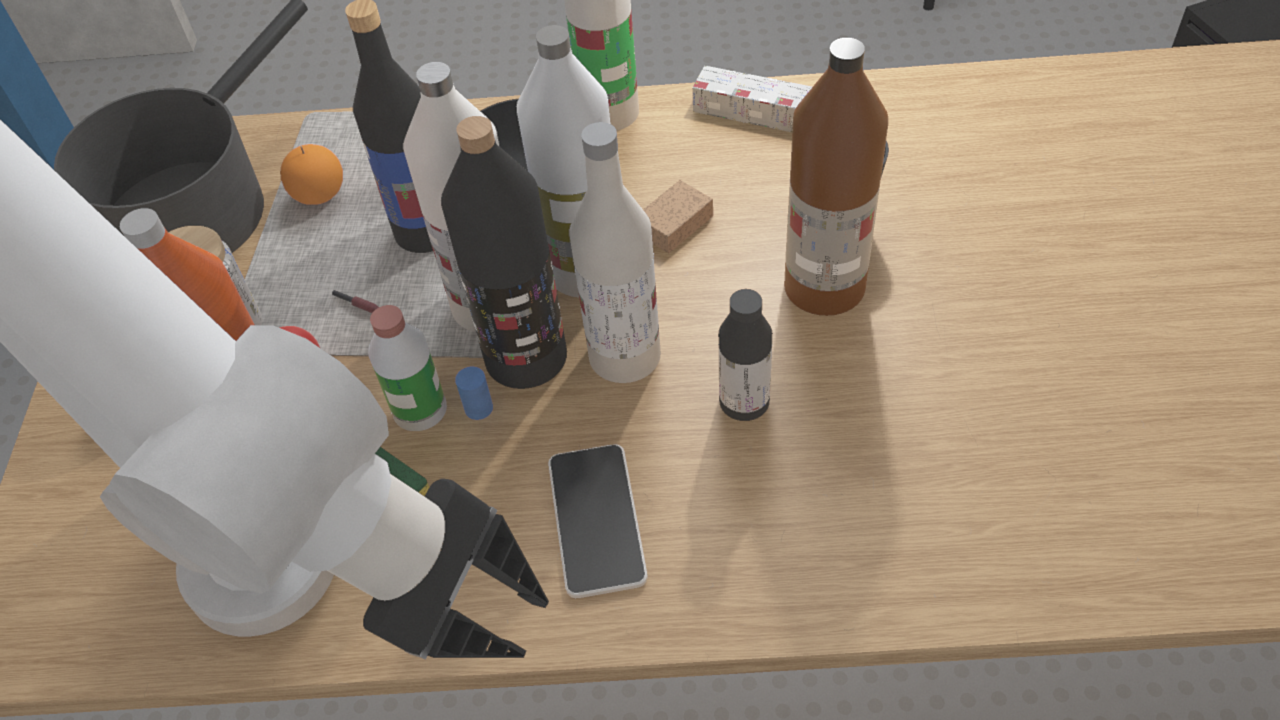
The camera is separated from the bottle at pixel x=614, y=267 by 105 cm.
The direct distance between the bottle at pixel x=614, y=267 and pixel x=935, y=227 works out to 44 cm.
Measured from the camera, the farther of pixel x=843, y=132 and pixel x=935, y=227 is pixel x=935, y=227.
Looking at pixel x=184, y=183 and pixel x=1030, y=500, the one further back is pixel x=184, y=183.
